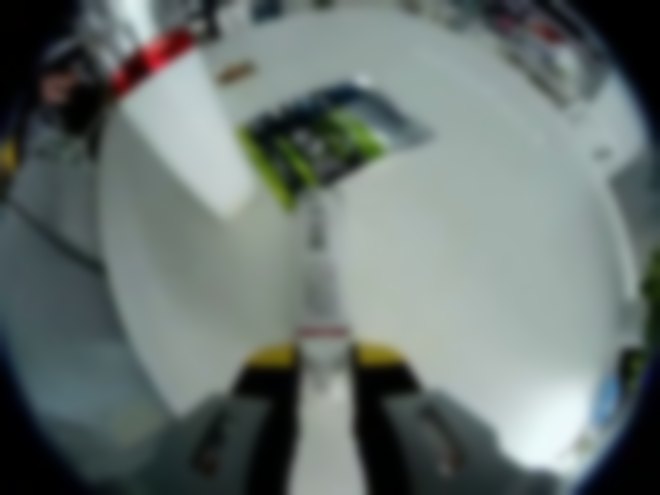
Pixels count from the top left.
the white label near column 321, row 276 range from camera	10.7 cm
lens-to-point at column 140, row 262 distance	13.8 cm
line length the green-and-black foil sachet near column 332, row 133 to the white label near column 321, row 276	12.5 cm
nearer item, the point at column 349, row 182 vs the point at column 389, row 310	the point at column 389, row 310
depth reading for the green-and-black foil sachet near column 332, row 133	16.6 cm
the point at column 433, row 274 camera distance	13.4 cm
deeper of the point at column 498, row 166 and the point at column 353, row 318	the point at column 498, row 166
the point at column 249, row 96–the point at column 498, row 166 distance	28.9 cm
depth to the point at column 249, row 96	19.6 cm
